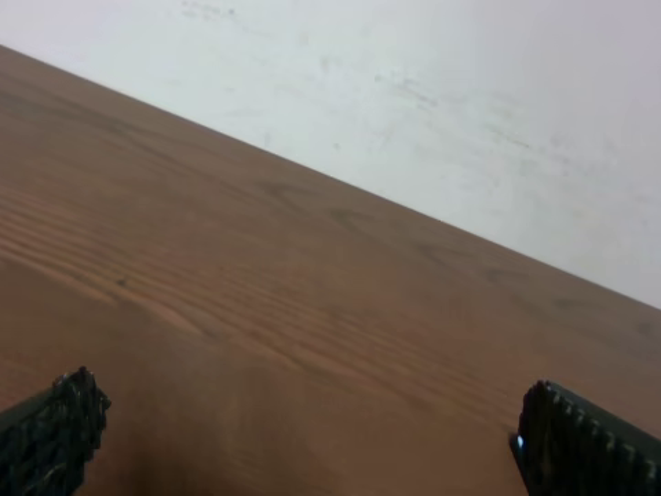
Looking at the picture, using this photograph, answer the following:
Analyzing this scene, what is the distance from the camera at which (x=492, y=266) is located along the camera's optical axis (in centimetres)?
58.7

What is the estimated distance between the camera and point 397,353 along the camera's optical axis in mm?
375

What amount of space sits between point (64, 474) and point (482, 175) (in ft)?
1.95

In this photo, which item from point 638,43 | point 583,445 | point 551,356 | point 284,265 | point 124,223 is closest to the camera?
point 583,445

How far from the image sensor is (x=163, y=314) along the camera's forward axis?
30.6 cm

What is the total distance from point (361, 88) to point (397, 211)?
16.4 centimetres

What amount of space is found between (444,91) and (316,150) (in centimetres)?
17.6

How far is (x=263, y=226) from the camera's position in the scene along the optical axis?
0.45 metres

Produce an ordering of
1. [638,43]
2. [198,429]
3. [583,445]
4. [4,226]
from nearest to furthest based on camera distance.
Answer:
[583,445], [198,429], [4,226], [638,43]

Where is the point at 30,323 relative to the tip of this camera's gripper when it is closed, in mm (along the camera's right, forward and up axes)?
(-175, 164, -11)

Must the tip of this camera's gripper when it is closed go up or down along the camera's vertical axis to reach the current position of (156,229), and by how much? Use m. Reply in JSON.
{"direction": "up", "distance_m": 0.050}

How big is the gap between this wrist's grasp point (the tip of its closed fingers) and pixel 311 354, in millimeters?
243

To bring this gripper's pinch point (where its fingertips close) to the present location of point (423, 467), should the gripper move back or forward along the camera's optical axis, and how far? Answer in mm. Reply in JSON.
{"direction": "forward", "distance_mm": 199}

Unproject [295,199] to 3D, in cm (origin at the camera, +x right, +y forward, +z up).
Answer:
(-4.1, 51.9, 5.7)

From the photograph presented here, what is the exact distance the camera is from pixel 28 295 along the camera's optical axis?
0.27 metres

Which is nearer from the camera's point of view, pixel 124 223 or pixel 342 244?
pixel 124 223

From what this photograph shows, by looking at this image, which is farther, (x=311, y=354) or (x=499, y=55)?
(x=499, y=55)

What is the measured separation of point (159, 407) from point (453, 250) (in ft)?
1.40

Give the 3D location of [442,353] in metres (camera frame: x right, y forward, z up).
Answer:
(0.099, 0.401, -0.093)

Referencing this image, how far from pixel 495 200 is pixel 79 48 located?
574mm

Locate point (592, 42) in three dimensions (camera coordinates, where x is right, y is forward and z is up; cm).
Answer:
(30.1, 52.1, 23.7)

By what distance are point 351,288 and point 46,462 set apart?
1.146ft

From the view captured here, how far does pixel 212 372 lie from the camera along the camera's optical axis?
0.29m

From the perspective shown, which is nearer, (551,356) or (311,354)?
(311,354)

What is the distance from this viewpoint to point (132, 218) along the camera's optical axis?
374 millimetres

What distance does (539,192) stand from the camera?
61.1 cm

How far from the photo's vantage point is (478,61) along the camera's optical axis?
1.757 feet
